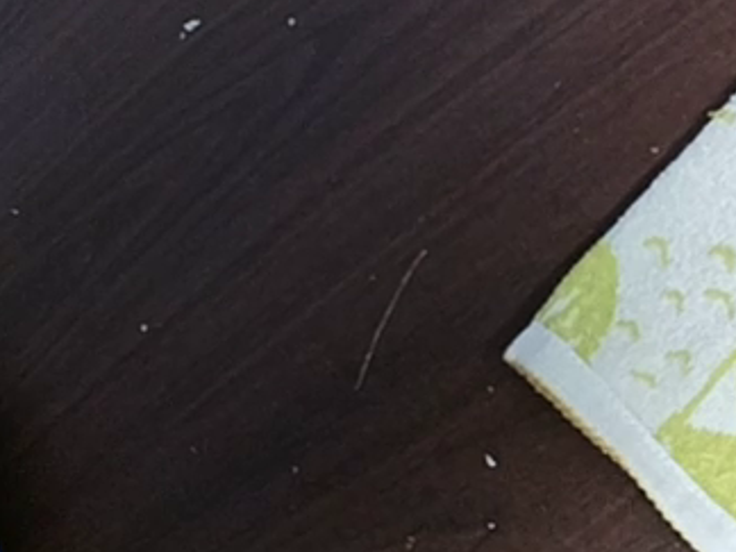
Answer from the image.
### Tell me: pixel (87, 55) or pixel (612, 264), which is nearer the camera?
Pixel (612, 264).

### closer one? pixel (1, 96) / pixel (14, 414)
Pixel (14, 414).

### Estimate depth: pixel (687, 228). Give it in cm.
Approx. 23.3 centimetres.

